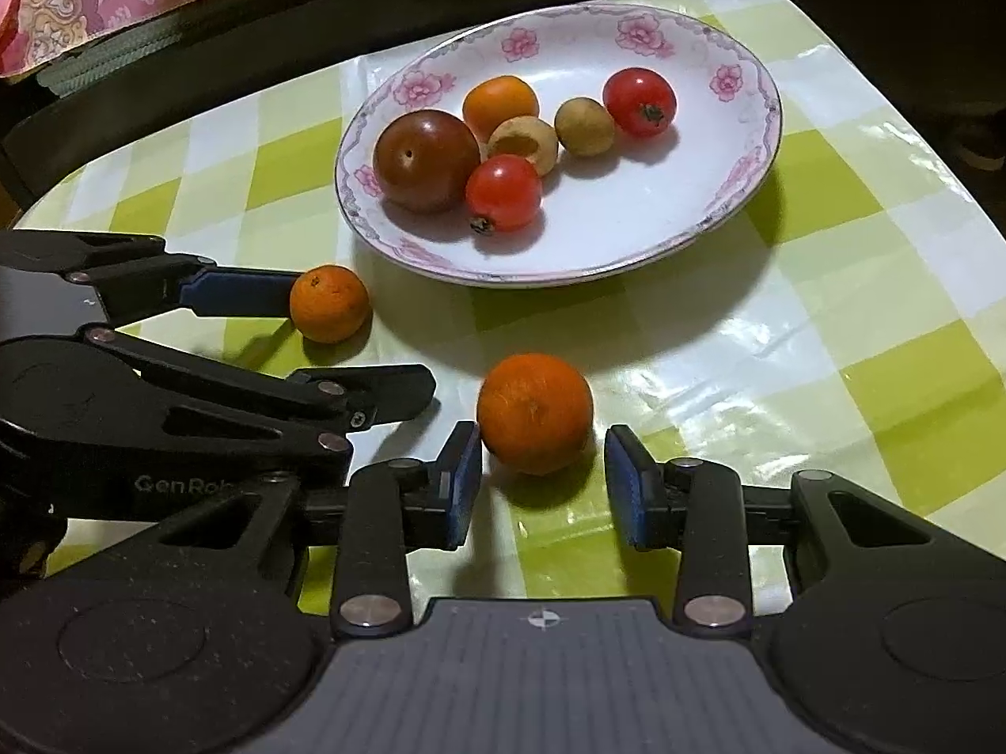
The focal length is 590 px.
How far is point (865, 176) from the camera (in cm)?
21.6
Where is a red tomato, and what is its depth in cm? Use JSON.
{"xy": [638, 96], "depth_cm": 22.6}
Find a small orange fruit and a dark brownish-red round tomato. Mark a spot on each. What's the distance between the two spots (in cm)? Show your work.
Small orange fruit: at (533, 403), depth ≈ 14.0 cm
Dark brownish-red round tomato: at (427, 153), depth ≈ 20.8 cm
Offset in the image plane ≈ 8.8 cm
Depth offset = 20.8 − 14.0 = 6.8 cm
Straight-line distance = √(offset in the image plane² + depth offset²) = √(8.8² + 6.8²) = 11.1 cm
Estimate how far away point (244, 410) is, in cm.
12.5
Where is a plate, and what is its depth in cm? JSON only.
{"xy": [624, 207], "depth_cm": 22.2}
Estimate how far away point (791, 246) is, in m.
0.204
